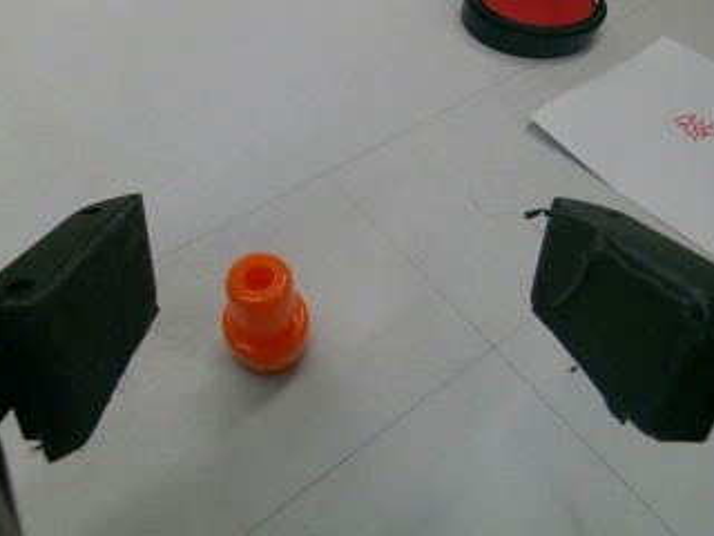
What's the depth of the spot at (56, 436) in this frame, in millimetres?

About 68 millimetres.

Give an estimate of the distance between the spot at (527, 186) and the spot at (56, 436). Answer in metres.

About 0.178 metres.

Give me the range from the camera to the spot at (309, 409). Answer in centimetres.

About 14.0 centimetres.

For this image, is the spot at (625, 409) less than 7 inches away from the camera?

Yes.

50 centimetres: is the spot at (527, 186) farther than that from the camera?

No.

